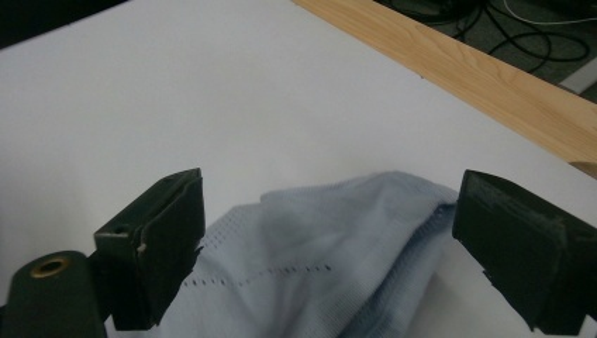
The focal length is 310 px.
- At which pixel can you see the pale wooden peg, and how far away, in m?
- This image doesn't seem to have a pale wooden peg in it.
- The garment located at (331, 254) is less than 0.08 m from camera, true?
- No
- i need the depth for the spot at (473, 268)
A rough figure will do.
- The spot at (473, 268) lies at roughly 0.18 m from the camera.
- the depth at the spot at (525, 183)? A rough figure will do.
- The camera's distance to the spot at (525, 183) comes out to 0.21 m.
